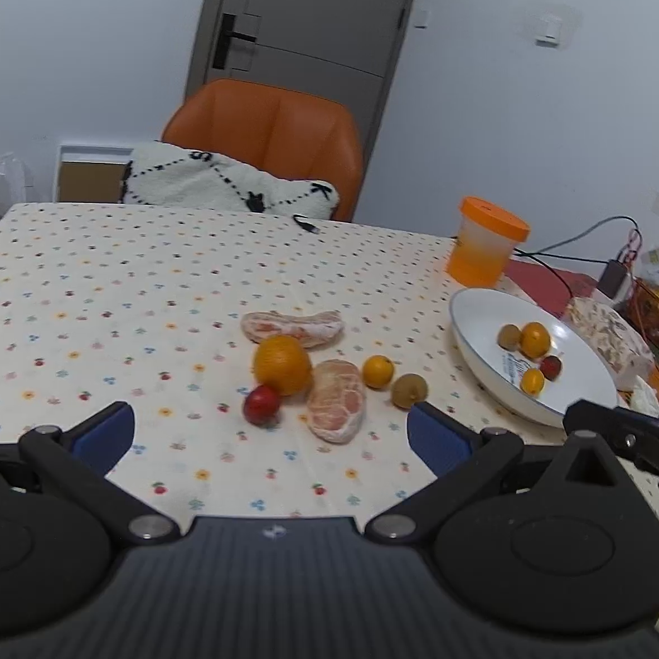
In terms of depth, which comes first from the camera: the orange chair or the brown kiwi? Use a full sentence.
Weighing the orange chair against the brown kiwi for camera distance, the nearer is the brown kiwi.
For my lab report, what is the width of the small red fruit? Use a full sentence.
The breadth of the small red fruit is about 22 mm.
Distance between the brown kiwi @ (410, 389) and the orange chair @ (277, 134) please
Use a full sentence.
Measured point to point, the brown kiwi and the orange chair are 823 mm apart.
